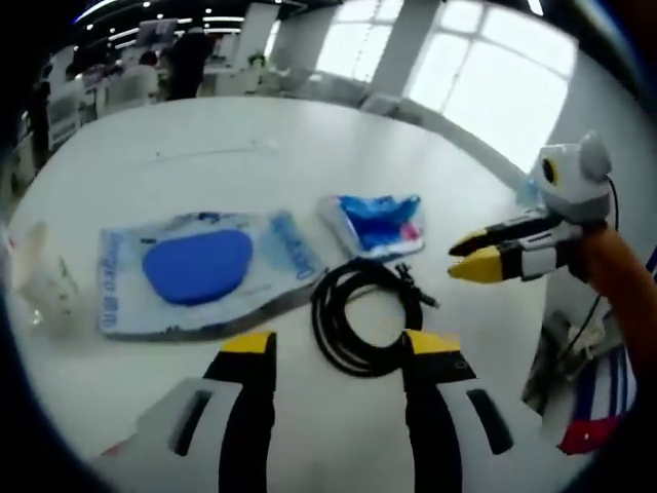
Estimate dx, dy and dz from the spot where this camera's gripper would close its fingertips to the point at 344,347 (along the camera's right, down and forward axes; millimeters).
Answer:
(8, 34, 34)

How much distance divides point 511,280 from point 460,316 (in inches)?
8.33

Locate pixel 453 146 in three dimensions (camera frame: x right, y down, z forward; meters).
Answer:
(0.863, -0.701, 1.347)

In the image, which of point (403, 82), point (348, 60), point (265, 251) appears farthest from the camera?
point (348, 60)

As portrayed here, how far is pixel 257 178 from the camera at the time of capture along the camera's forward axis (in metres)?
0.295

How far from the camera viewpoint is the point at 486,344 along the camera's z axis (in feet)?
0.645

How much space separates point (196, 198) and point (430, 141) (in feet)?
3.977

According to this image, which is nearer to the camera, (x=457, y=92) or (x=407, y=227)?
(x=407, y=227)

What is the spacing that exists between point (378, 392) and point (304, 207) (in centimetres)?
22.4

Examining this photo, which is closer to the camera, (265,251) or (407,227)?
(265,251)

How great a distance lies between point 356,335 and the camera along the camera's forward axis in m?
0.164

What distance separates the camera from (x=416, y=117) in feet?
7.092

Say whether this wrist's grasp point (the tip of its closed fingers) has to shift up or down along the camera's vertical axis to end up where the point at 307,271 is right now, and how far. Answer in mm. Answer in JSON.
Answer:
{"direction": "up", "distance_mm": 25}

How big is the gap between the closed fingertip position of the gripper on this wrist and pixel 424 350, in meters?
0.057

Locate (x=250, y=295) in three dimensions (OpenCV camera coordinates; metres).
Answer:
(-0.067, 0.042, 0.157)

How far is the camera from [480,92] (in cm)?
146.3

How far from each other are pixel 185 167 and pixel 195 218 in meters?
0.144

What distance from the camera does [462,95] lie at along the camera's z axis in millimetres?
1639

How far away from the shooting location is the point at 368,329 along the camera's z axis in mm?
181

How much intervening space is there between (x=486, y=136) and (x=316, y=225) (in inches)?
88.82

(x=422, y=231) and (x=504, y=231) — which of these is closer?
(x=504, y=231)

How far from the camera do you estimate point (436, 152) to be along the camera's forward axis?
2.835 ft

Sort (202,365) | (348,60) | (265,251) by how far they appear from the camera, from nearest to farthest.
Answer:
1. (202,365)
2. (265,251)
3. (348,60)

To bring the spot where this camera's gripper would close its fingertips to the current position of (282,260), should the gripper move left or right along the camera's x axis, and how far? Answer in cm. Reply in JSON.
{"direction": "left", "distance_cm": 4.6}

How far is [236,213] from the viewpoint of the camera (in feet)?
0.767

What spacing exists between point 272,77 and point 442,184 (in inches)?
118.32

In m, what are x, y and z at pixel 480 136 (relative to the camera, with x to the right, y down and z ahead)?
(1.441, -1.047, 1.649)
